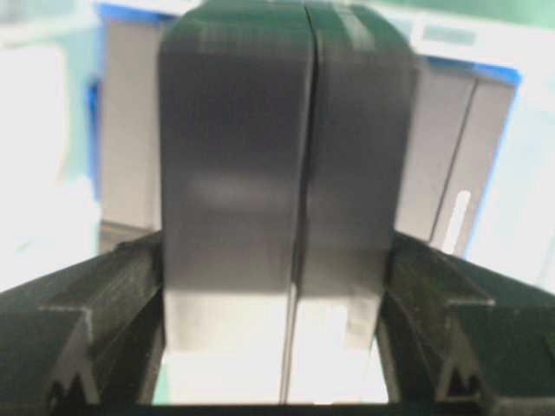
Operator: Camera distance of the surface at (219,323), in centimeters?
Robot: 13.7 cm
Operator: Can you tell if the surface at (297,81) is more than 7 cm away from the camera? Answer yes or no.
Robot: yes
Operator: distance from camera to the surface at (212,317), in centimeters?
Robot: 13.6 cm
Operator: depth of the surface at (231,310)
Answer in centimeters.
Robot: 13.5 cm
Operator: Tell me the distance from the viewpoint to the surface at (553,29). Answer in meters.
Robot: 0.360 m
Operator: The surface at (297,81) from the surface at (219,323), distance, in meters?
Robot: 0.063 m
